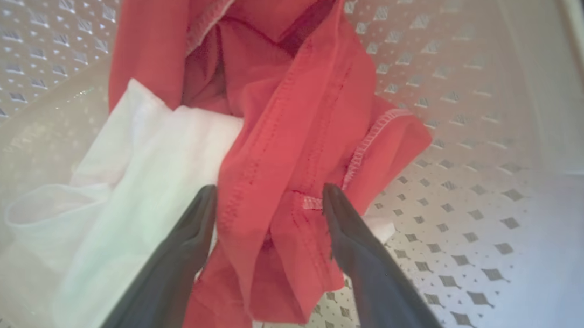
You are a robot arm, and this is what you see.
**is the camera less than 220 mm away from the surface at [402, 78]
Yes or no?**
yes

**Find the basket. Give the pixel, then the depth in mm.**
[474, 216], 129 mm

